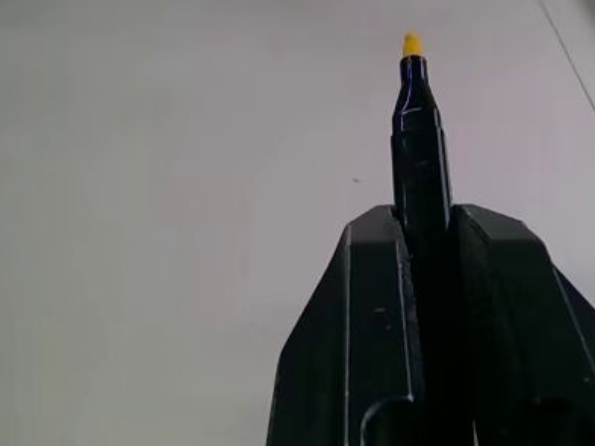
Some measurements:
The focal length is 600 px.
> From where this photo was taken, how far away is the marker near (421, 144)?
99 millimeters
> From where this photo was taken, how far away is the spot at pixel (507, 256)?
72 millimeters
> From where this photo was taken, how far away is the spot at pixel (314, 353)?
66 millimeters
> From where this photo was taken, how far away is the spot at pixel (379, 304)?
67 millimeters
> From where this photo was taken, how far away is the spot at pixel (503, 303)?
66 millimeters
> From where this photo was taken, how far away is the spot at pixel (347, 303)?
69 millimeters
